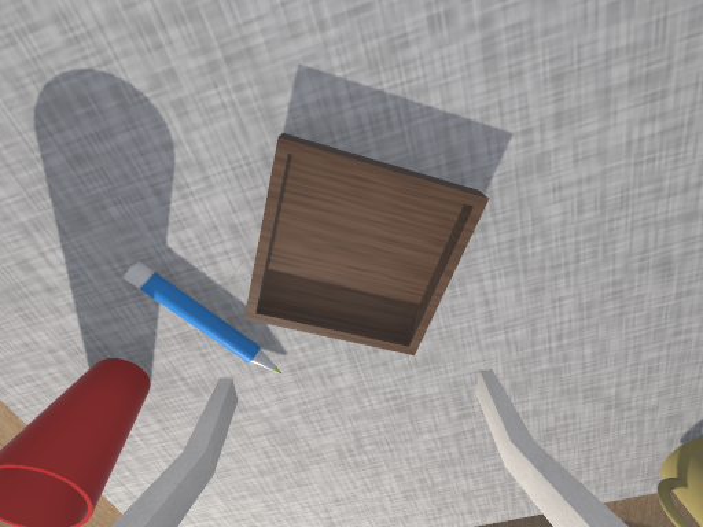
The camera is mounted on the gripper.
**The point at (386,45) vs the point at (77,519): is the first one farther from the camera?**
no

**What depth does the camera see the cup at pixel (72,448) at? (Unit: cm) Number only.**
22.7

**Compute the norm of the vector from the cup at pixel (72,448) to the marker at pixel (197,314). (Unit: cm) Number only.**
10.7

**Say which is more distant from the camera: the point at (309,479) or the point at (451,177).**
point at (309,479)

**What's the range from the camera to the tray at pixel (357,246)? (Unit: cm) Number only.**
25.4

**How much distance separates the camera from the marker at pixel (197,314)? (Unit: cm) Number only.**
26.5

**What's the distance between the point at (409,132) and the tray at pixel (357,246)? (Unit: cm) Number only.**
8.2

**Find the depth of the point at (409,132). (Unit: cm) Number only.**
22.3

